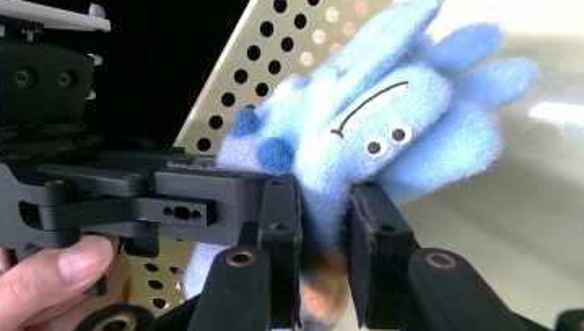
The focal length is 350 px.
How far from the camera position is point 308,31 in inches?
8.36

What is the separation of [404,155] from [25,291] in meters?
0.132

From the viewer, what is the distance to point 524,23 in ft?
0.541

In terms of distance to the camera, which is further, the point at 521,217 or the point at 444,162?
the point at 521,217

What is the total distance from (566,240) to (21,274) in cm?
19.2

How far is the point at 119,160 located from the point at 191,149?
0.177ft

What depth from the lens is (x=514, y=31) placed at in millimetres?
167

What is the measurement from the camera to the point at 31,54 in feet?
0.457

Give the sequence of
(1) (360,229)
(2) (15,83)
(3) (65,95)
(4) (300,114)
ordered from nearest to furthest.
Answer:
(1) (360,229) → (4) (300,114) → (2) (15,83) → (3) (65,95)

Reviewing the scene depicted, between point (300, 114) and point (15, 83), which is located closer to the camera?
point (300, 114)

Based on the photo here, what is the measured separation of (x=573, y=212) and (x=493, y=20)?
0.101 metres

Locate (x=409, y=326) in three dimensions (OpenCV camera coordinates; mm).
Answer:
(22, 30, 65)

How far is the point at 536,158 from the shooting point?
0.142 m

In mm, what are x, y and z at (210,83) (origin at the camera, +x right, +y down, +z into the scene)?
(-45, -45, 197)

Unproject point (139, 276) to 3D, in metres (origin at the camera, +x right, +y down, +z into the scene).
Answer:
(-0.092, 0.067, 0.208)

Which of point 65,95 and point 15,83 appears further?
point 65,95

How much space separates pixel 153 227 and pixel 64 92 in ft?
0.277

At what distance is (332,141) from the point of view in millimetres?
89

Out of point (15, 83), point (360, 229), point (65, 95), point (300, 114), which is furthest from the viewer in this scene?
point (65, 95)

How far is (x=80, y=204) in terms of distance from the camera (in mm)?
108

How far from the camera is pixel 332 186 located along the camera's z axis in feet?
0.295

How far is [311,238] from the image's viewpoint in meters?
0.089

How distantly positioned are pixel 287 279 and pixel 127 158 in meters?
0.117
